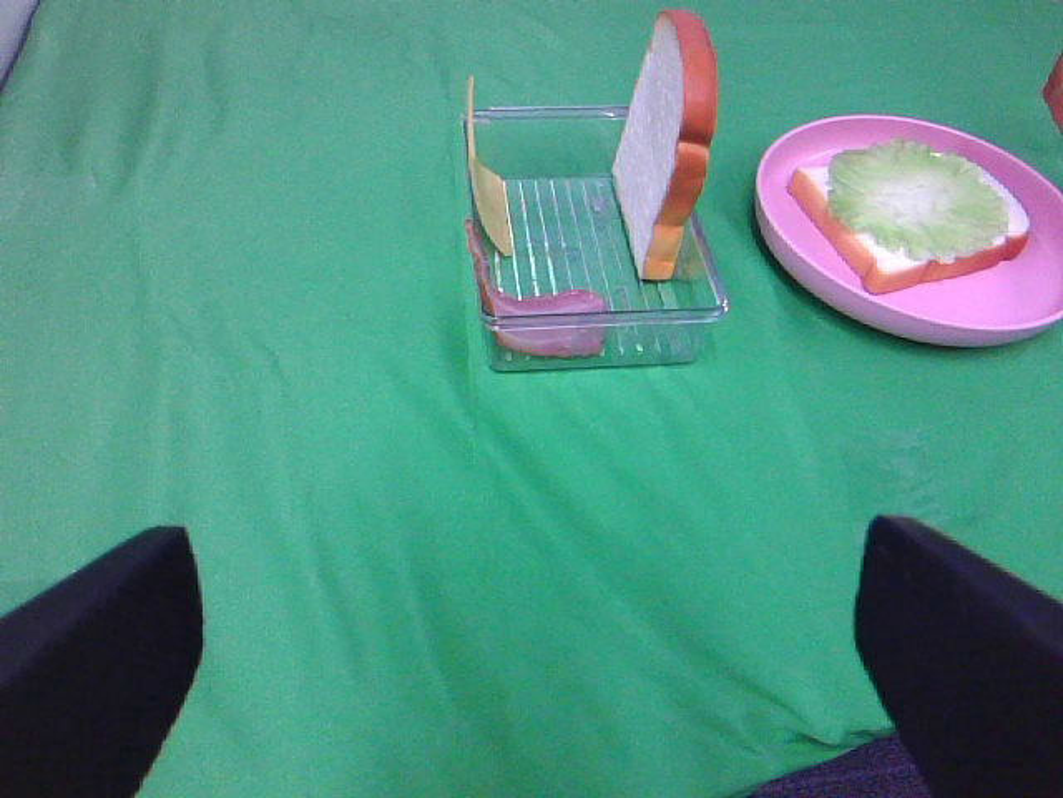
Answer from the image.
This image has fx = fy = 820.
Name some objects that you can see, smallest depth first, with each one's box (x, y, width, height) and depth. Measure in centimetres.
- bread slice: [613, 10, 105, 269], 46.0 cm
- bread slice: [787, 165, 243, 129], 49.6 cm
- pink plate: [756, 115, 307, 231], 50.9 cm
- green lettuce leaf: [829, 138, 179, 123], 52.5 cm
- beige flat food slice: [467, 75, 46, 181], 53.6 cm

